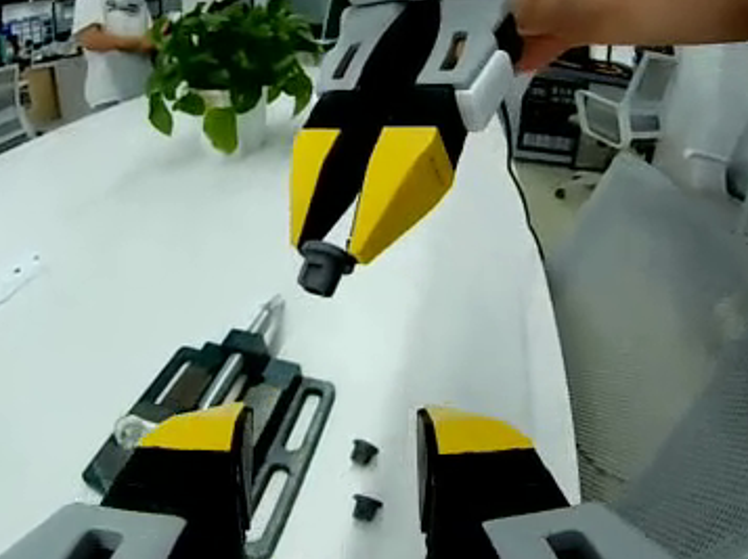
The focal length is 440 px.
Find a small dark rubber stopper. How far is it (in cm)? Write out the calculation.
Pixel: (317, 271)
Opposite edges: (302, 288), (336, 248)
Apparent size = sqrt((336 - 302)^2 + (288 - 248)^2) = 52 px
Physical size: about 1.7 cm
Depth = focal length * physical size / apparent size = 440 * 1.7 / 52 = 14.4 cm
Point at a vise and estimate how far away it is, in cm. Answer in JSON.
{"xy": [248, 344], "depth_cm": 30.9}
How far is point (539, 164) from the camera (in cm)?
285.6
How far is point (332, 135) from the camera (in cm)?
16.4
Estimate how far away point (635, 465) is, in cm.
21.5
